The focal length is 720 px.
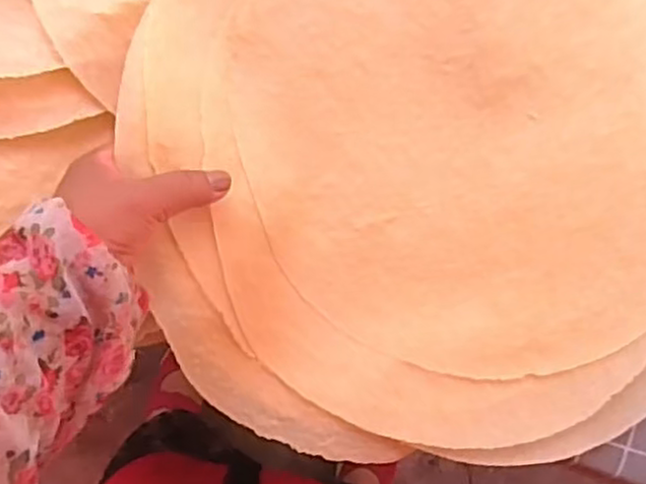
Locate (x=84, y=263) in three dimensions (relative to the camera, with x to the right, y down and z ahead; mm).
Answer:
(-116, 12, 349)

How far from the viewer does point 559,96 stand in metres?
0.502

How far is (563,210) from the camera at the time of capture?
50.3 cm

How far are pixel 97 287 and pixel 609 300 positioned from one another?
347 millimetres

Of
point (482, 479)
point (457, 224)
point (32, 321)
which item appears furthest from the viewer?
point (482, 479)

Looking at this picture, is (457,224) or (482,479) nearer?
(457,224)

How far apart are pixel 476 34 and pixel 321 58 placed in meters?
0.103

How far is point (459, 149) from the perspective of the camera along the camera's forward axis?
0.491 m

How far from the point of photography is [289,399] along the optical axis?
46.0cm

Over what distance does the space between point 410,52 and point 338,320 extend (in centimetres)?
18.0

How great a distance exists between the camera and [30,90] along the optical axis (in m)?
0.450

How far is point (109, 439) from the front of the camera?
120.4 centimetres

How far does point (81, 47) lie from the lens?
44.1cm

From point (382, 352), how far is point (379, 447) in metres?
0.062

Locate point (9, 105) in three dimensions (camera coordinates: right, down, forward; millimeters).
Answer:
(-193, -82, 448)

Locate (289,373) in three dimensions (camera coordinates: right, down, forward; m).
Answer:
(-0.022, 0.087, 0.461)

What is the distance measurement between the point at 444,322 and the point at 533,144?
0.137 m

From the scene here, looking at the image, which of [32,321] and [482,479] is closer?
[32,321]

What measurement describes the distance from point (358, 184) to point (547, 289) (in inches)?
5.89

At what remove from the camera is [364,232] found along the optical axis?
1.586ft

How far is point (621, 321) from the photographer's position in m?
0.501

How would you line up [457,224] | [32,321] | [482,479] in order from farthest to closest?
[482,479] → [457,224] → [32,321]
